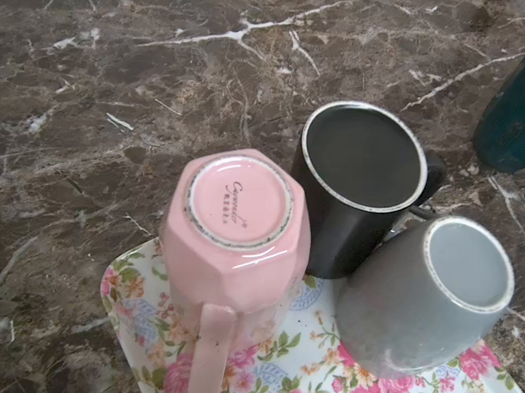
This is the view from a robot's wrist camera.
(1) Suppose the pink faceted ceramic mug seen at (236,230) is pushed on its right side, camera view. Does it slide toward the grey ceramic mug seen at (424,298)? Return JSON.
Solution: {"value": "no"}
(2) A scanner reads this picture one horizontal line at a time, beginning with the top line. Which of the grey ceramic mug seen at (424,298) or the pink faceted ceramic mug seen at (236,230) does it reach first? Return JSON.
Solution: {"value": "the pink faceted ceramic mug"}
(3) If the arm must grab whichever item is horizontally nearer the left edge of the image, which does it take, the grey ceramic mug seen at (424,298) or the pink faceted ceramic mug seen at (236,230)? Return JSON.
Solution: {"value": "the pink faceted ceramic mug"}
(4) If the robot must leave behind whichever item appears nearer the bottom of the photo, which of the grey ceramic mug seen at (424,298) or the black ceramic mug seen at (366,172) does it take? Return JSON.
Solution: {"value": "the black ceramic mug"}
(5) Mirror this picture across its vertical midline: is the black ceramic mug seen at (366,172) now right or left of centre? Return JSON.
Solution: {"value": "left"}
